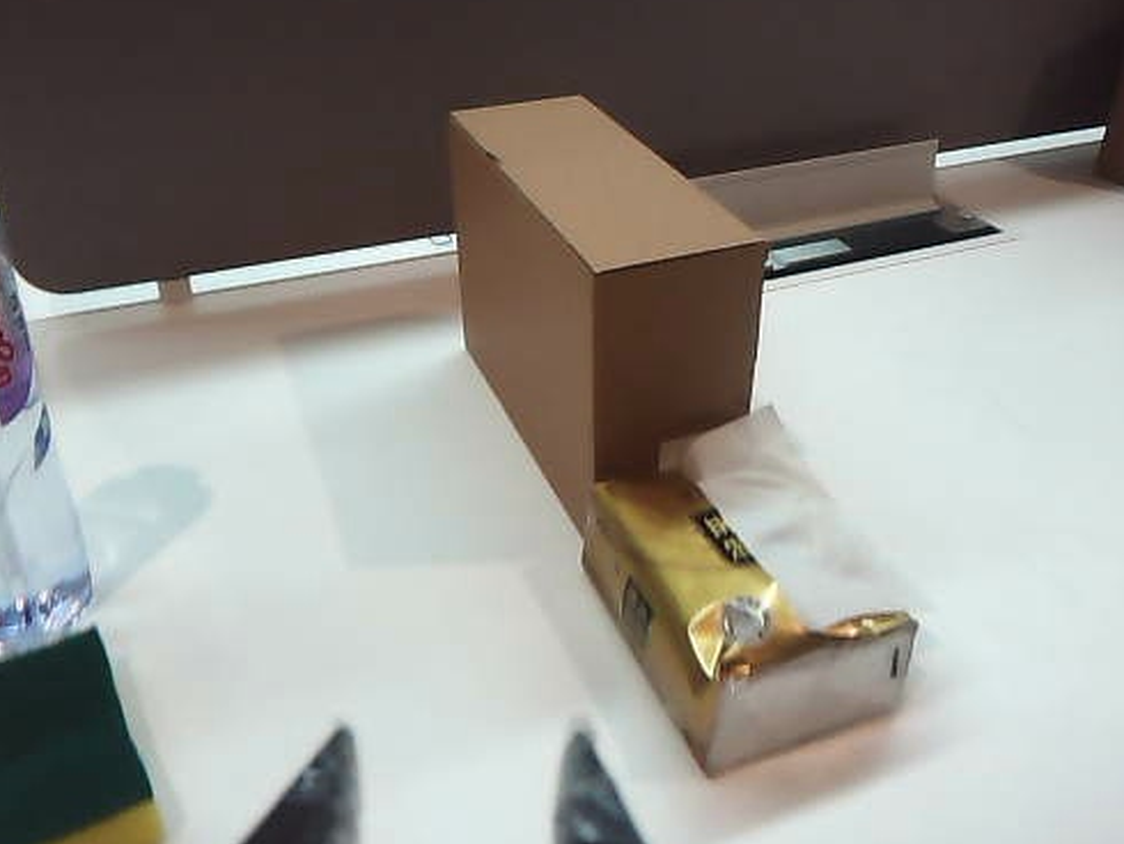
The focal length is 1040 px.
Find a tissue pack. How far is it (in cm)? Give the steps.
Location: (753, 682)
Endpoints: (681, 478), (828, 729)
Apparent size = √((828 - 681)² + (729 - 478)²) = 291 px
Real size ≈ 13.0 cm
Distance from the camera = focal length × real size / apparent size = 1040 × 13.0 / 291 = 46.5 cm
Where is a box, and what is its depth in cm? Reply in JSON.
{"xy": [611, 280], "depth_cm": 47.2}
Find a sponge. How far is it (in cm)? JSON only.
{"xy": [49, 799], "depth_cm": 39.8}
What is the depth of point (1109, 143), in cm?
104.2
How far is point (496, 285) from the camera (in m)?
0.628
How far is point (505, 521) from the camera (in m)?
0.584
